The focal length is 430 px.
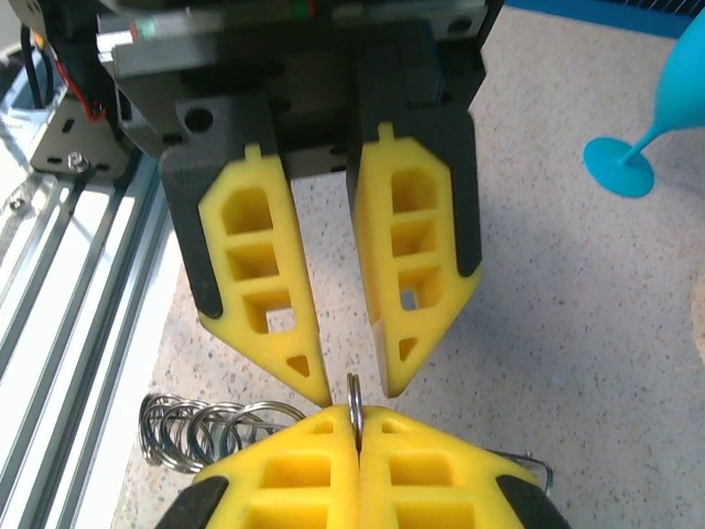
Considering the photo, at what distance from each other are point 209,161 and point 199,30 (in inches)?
1.13

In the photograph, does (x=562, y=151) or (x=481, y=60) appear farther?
(x=562, y=151)

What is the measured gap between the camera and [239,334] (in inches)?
3.93

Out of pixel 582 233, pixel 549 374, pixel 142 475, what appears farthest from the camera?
pixel 582 233

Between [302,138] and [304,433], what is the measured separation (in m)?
0.089

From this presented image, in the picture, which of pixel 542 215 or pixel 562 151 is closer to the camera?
pixel 542 215

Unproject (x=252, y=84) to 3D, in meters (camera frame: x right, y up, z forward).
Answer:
(-0.024, 0.043, 0.101)

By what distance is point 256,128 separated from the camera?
0.320 ft

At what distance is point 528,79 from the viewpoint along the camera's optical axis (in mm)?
469

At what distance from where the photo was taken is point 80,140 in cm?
33.6

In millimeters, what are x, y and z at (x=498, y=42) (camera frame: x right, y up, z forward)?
(166, 260, 491)

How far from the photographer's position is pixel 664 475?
0.295m

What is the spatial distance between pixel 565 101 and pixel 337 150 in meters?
0.421

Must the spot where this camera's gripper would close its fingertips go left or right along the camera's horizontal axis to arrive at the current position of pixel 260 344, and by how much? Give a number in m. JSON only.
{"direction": "left", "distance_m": 0.023}

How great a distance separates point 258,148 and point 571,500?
303mm

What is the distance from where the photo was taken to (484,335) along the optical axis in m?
0.322

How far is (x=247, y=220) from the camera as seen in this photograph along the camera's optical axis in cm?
10.5

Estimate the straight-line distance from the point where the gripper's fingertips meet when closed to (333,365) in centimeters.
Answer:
20.4

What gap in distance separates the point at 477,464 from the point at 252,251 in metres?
0.064

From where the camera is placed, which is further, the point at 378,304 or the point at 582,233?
the point at 582,233

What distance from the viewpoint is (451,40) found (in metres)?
0.116

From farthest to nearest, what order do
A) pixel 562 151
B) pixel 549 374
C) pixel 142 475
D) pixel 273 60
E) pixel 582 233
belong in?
1. pixel 562 151
2. pixel 582 233
3. pixel 549 374
4. pixel 142 475
5. pixel 273 60

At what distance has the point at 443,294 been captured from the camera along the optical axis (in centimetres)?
10.4

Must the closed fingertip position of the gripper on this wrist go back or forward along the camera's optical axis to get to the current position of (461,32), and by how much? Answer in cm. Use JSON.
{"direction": "forward", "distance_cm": 2.0}

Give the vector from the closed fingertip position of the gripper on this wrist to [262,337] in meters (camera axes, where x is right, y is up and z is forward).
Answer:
(-0.023, 0.019, 0.008)

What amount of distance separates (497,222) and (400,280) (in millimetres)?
290

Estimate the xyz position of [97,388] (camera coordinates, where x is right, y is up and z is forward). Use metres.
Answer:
(-0.161, -0.075, 0.268)
